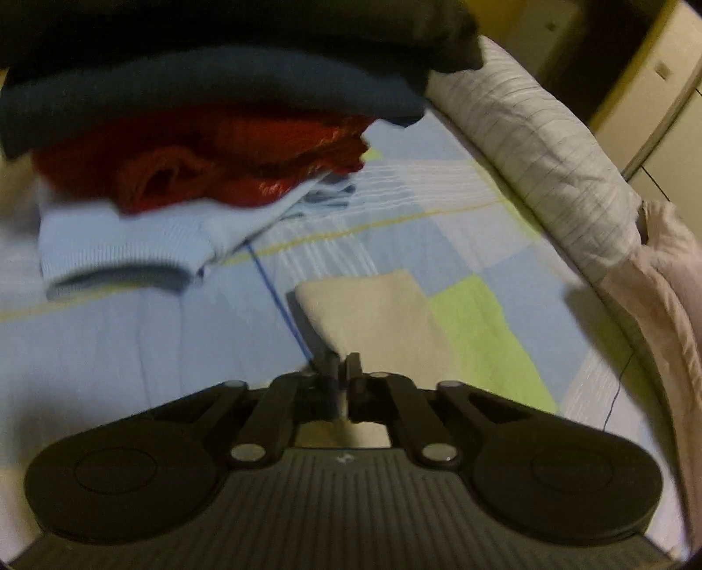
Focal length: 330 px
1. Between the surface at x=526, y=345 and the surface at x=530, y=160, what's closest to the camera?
the surface at x=526, y=345
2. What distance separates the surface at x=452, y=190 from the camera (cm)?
27.7 cm
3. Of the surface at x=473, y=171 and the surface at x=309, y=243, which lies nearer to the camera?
the surface at x=309, y=243
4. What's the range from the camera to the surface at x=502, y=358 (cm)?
18.3 cm
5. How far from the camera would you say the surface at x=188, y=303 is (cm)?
13.5 cm
